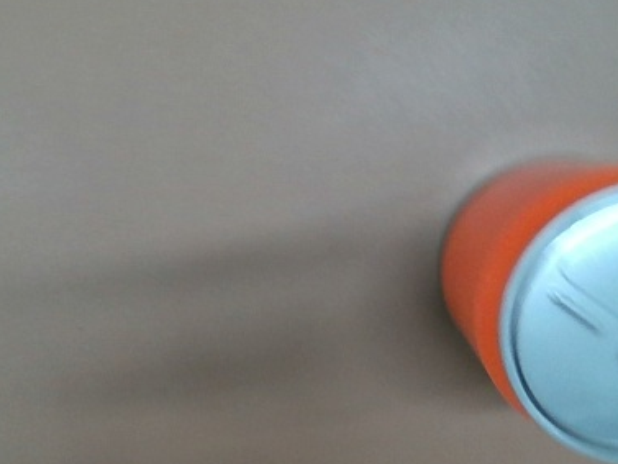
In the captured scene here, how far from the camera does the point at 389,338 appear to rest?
0.580 metres

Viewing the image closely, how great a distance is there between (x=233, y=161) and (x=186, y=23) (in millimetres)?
123

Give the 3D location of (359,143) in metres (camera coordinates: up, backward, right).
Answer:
(0.075, -0.560, 0.043)

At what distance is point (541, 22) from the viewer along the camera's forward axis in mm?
535

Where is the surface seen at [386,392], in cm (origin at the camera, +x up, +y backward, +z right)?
(-15.1, -58.7, 7.2)

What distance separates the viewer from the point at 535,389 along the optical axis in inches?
14.69

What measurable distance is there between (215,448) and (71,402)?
0.504 ft

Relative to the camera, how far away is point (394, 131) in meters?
0.556

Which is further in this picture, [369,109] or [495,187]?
[369,109]

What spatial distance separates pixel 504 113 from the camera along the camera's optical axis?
21.52 inches

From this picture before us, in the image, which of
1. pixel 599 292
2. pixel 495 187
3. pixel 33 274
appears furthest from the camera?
pixel 33 274

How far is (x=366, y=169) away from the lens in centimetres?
56.2

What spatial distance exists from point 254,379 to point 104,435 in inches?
6.71

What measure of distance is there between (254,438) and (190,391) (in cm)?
7.8

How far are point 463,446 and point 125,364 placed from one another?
13.13 inches

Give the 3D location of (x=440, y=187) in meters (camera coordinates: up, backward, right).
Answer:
(0.037, -0.559, 0.112)

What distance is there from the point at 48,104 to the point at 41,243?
0.129 meters

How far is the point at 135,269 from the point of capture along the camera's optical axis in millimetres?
591

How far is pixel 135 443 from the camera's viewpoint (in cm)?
61.6

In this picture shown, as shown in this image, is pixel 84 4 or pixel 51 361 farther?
pixel 51 361

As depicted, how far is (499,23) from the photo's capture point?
0.538 meters

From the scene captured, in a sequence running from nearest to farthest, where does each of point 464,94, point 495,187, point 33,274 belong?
point 495,187 < point 464,94 < point 33,274

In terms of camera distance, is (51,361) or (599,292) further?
(51,361)
